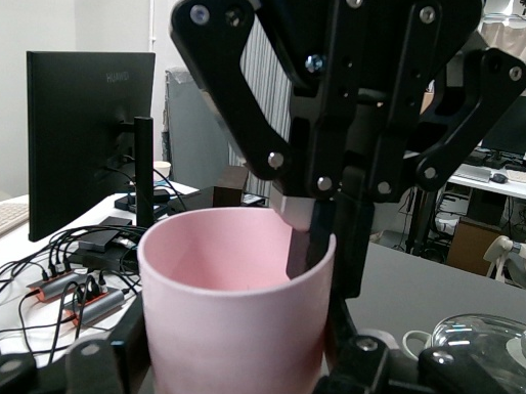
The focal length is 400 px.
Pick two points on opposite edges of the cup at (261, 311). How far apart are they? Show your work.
Physical size ≈ 5.5 cm
Endpoints: (144, 311), (326, 311)
Size in pixels = 326 - 144 = 182 px
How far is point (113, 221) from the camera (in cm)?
97.2
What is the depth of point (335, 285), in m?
0.151
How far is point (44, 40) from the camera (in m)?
2.244
